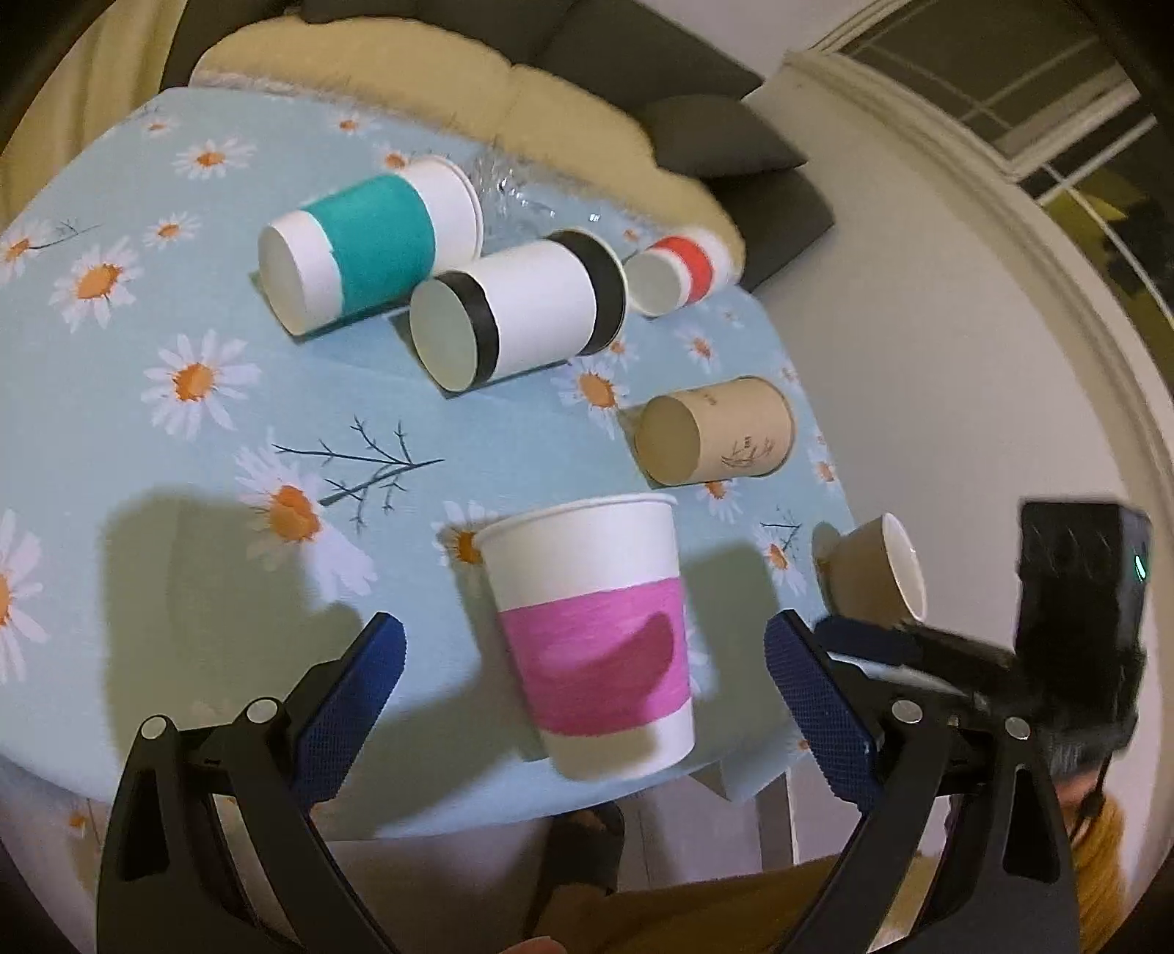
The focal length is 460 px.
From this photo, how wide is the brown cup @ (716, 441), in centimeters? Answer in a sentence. The width across the brown cup @ (716, 441) works out to 5.4 cm.
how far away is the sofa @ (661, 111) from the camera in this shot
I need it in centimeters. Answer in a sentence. From the lens, the sofa @ (661, 111) is about 78.4 cm away.
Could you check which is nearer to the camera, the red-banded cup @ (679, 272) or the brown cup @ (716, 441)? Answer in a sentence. Comparing the red-banded cup @ (679, 272) and the brown cup @ (716, 441), the smaller distance from the camera belongs to the brown cup.
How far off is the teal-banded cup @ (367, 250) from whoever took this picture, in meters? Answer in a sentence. Measured from the camera, the teal-banded cup @ (367, 250) is 0.149 m away.
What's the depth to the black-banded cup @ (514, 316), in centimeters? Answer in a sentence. The z-distance from the camera to the black-banded cup @ (514, 316) is 17.9 cm.
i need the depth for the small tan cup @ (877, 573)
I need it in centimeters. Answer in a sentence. The camera sees the small tan cup @ (877, 573) at a depth of 29.6 cm.
